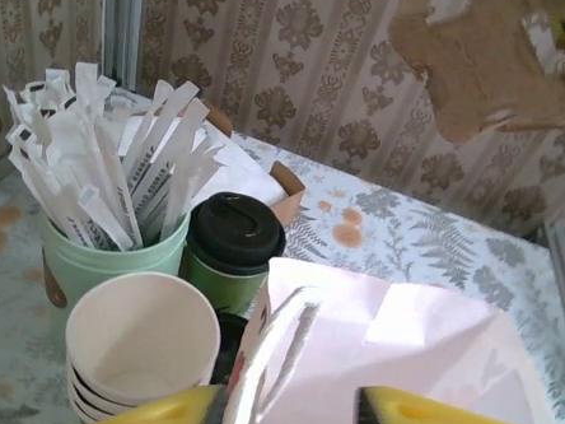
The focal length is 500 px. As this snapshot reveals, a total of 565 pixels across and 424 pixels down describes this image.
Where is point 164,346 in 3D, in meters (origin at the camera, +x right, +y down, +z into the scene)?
(-0.081, 0.093, 0.338)

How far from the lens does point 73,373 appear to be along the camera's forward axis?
0.920ft

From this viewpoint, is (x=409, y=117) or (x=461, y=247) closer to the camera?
(x=461, y=247)

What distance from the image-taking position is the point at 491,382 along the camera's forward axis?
0.764ft

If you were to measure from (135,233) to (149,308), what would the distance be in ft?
0.174

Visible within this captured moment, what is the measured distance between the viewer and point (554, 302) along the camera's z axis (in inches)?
25.87

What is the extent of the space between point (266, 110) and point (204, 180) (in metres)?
0.467

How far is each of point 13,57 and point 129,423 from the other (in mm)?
602

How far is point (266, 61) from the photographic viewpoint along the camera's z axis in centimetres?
74.5

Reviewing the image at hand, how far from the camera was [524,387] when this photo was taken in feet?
0.721

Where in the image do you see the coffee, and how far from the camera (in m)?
(232, 241), 0.409 m

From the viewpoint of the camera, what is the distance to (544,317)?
0.628 meters

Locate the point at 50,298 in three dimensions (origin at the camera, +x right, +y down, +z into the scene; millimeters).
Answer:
(-182, 68, 384)

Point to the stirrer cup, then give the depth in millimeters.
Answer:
(108, 266), 332 millimeters

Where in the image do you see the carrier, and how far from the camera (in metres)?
(509, 36), 0.149 metres

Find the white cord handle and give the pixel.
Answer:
[261, 367]

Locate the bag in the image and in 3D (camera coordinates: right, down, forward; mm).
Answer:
[420, 355], at (69, 72, 246)

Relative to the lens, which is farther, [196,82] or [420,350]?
[196,82]

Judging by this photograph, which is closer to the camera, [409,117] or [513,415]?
[513,415]

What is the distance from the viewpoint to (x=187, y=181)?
1.149 ft

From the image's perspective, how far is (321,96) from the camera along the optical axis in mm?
756

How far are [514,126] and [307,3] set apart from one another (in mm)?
588
